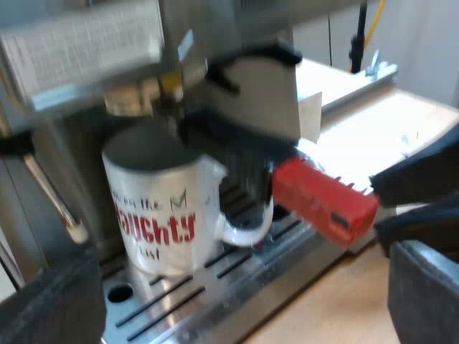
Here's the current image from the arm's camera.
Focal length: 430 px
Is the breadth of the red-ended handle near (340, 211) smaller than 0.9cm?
no
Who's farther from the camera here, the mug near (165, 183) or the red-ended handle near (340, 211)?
the mug
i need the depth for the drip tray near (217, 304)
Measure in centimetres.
~32.5cm
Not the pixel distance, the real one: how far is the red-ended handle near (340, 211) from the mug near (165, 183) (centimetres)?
~14.2cm
